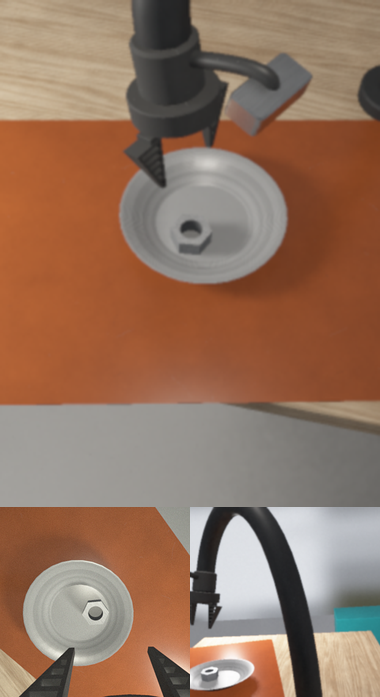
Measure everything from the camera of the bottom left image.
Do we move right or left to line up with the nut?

left

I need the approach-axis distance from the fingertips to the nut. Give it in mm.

about 116 millimeters

